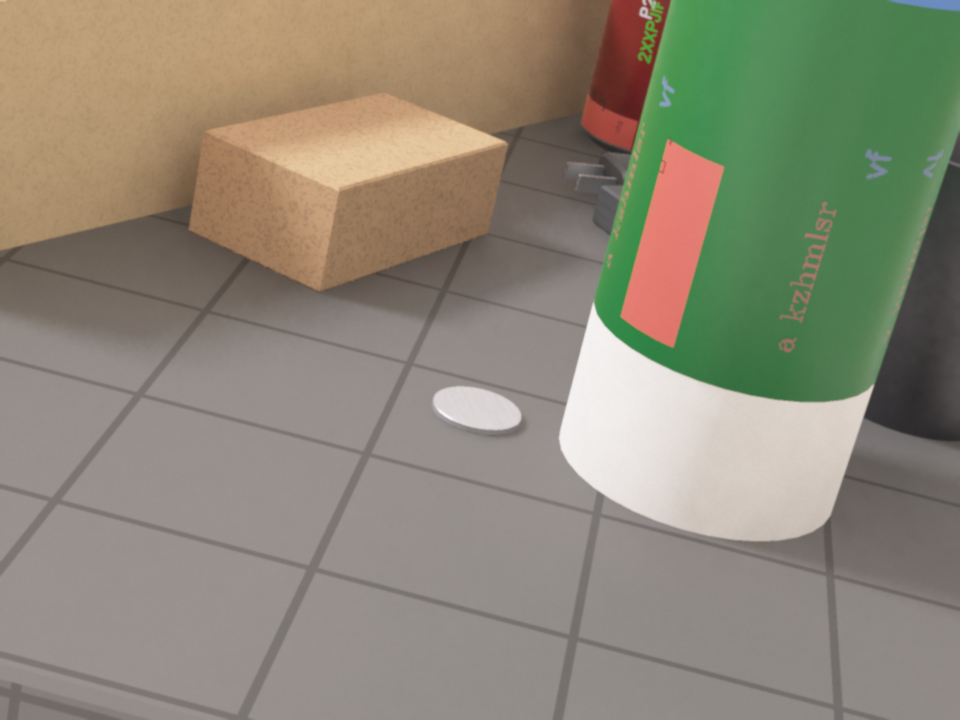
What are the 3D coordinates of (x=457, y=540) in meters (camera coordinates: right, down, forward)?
(-0.005, 0.043, 0.433)

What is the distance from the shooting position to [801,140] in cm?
42.0

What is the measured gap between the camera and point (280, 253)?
553mm

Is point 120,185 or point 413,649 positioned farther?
point 120,185

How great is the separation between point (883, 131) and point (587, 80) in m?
0.371

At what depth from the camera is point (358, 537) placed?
42.4 cm

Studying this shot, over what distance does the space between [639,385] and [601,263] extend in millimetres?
173

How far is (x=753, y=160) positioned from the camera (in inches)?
16.71

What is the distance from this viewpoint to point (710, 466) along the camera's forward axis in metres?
0.454

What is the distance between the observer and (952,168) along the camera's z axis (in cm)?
50.6

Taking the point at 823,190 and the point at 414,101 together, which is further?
the point at 414,101

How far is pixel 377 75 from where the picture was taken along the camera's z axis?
65.0cm

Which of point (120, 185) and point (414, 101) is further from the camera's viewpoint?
point (414, 101)

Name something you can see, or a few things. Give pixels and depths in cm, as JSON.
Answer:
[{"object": "coin", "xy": [476, 410], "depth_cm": 49.4}]

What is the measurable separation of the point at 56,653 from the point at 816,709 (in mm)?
163

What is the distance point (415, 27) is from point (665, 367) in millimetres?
250

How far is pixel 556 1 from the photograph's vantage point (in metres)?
0.733

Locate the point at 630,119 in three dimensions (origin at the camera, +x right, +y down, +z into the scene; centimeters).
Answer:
(6.0, -9.6, 73.1)
